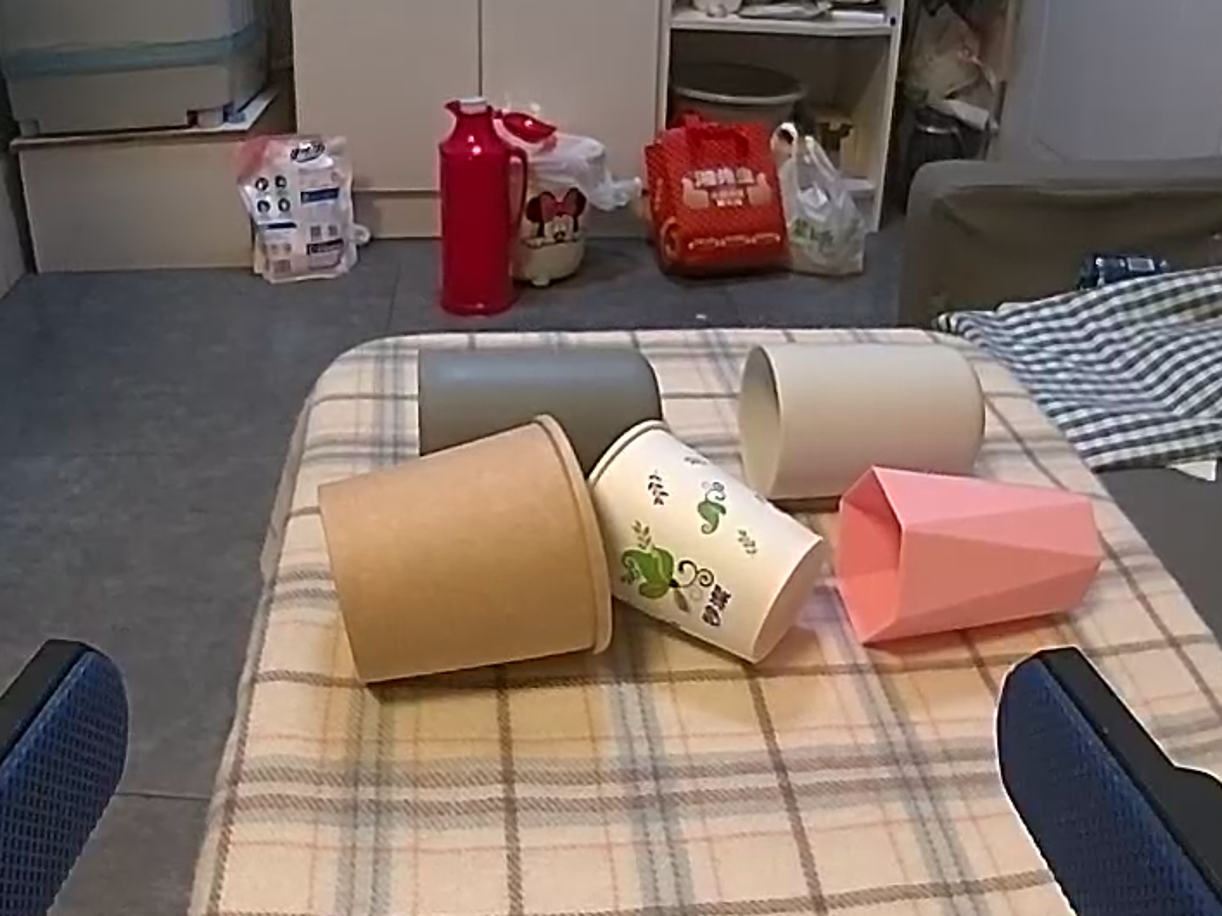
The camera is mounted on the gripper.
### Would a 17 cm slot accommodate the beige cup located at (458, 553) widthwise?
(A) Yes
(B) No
(A) Yes

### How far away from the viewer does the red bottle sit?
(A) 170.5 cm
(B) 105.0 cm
(A) 170.5 cm

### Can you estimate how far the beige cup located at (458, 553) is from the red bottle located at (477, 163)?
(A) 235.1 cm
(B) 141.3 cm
(B) 141.3 cm

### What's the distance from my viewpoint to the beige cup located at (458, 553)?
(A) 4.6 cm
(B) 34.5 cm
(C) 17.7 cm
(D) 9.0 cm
(B) 34.5 cm

